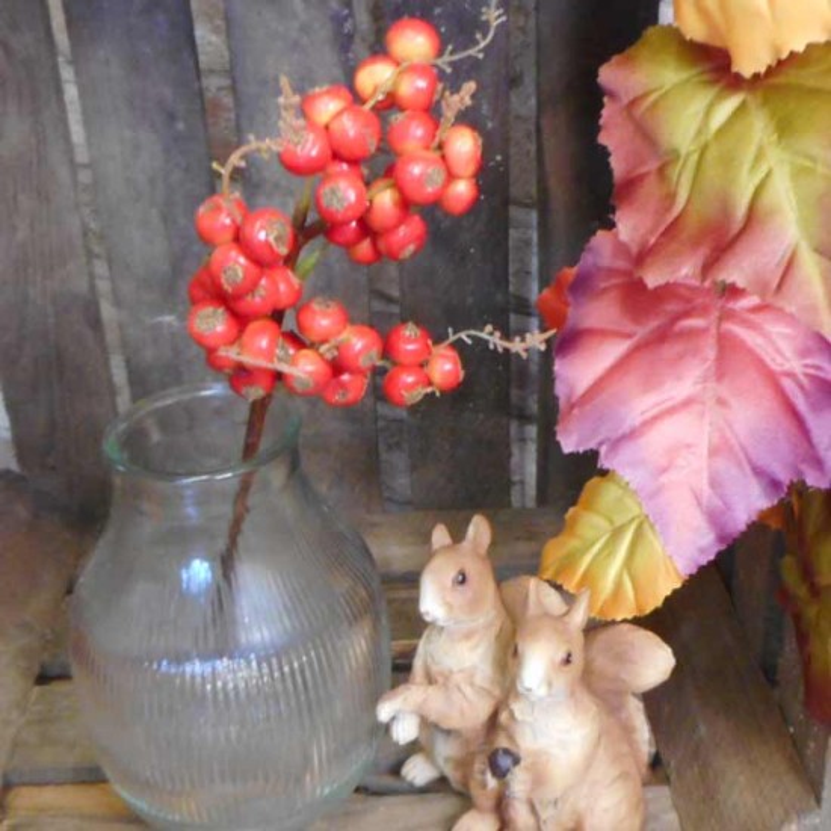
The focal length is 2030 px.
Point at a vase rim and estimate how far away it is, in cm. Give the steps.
Location: (203, 473)
Opposite edges: (103, 437), (298, 435)
Apparent size = sqrt((298 - 103)**2 + (437 - 435)**2) = 195 px
True size ~ 7.2 cm
Distance from the camera = focal length * true size / apparent size = 2030 * 7.2 / 195 = 75.0 cm
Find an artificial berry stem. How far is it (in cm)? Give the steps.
Location: (245, 484)
Opposite edges: (225, 583), (262, 398)
Apparent size = sqrt((262 - 225)**2 + (583 - 398)**2) = 189 px
True size ~ 6.7 cm
Distance from the camera = focal length * true size / apparent size = 2030 * 6.7 / 189 = 72.0 cm
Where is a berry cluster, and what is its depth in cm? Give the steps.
Location: (348, 222)
Opposite edges: (260, 398), (432, 29)
Apparent size = sqrt((432 - 260)**2 + (398 - 29)**2) = 407 px
True size ~ 13.3 cm
Distance from the camera = focal length * true size / apparent size = 2030 * 13.3 / 407 = 66.3 cm
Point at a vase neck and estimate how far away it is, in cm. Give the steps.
Location: (204, 488)
Opposite edges: (114, 500), (299, 475)
Apparent size = sqrt((299 - 114)**2 + (500 - 475)**2) = 187 px
True size ~ 6.8 cm
Distance from the camera = focal length * true size / apparent size = 2030 * 6.8 / 187 = 73.8 cm
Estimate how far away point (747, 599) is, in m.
0.870
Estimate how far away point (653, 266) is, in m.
0.645
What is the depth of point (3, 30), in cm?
86.0
